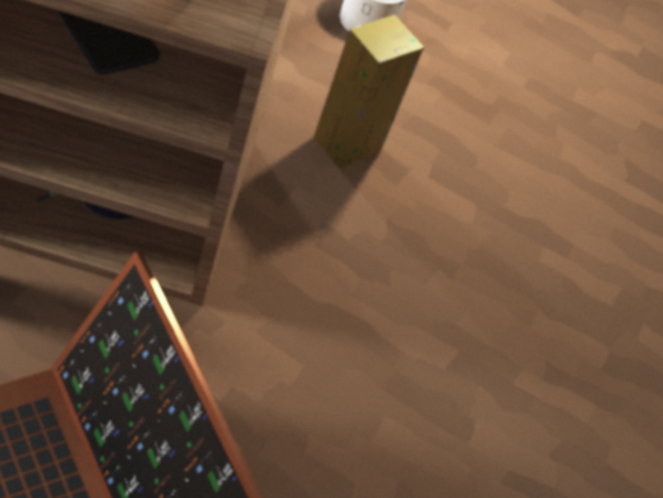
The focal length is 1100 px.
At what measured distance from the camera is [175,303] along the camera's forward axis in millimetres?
1301

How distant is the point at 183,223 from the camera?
119.3 cm

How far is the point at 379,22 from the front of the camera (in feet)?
4.514

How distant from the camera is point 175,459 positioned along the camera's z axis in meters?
1.048

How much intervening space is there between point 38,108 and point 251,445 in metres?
0.448

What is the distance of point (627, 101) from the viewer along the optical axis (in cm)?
171.6

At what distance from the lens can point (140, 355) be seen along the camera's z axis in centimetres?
108.6

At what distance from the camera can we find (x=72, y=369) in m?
1.171

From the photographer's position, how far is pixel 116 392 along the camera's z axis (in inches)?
43.89

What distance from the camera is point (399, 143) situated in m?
1.544

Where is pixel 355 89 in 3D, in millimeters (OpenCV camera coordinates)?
(30, -202, 1392)

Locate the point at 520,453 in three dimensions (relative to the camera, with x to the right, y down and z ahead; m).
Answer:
(0.222, 0.240, 1.295)

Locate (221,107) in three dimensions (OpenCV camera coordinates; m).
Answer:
(-0.113, -0.145, 1.123)
